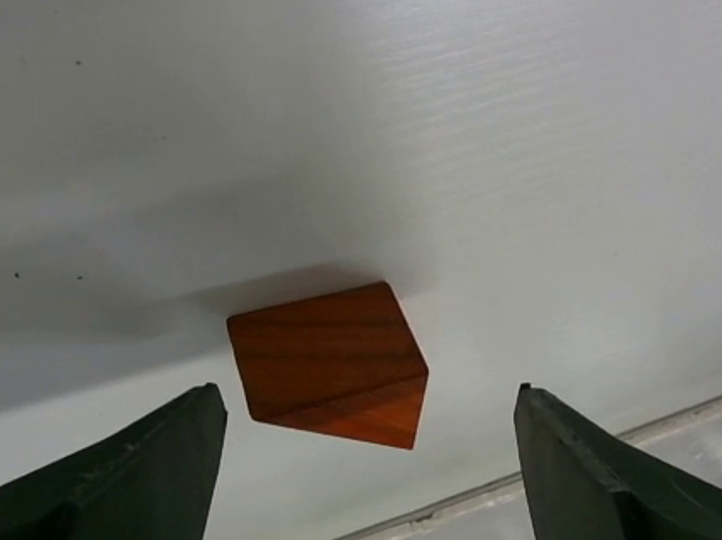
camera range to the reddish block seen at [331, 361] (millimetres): 152
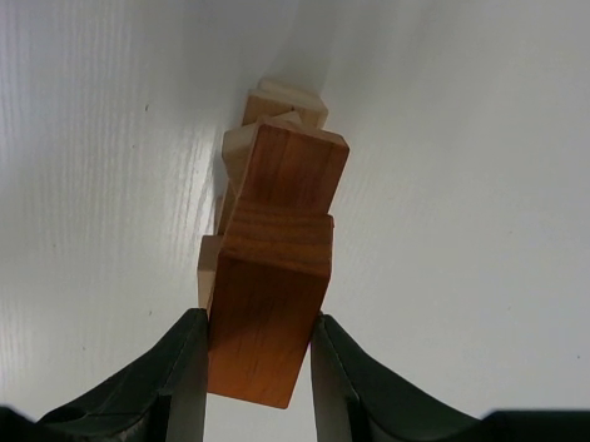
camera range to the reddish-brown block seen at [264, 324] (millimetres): 139
